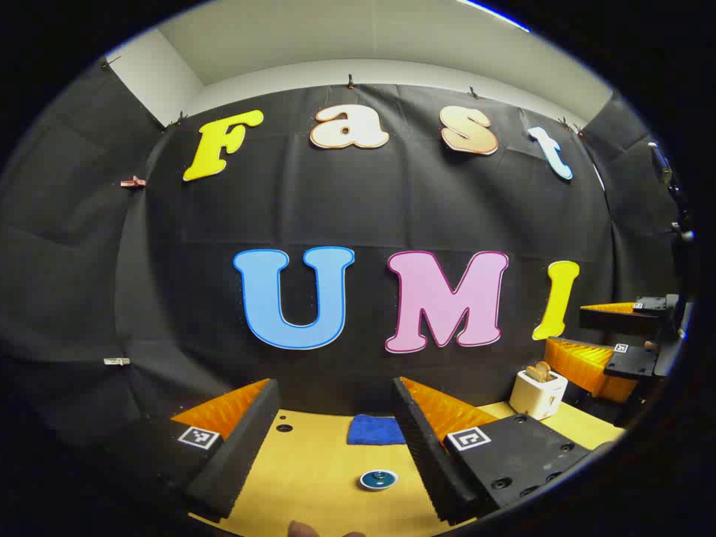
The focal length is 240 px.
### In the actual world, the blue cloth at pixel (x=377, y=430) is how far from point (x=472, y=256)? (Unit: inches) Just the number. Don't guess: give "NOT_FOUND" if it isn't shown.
25.7

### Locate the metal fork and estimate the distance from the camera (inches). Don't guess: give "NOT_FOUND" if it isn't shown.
NOT_FOUND

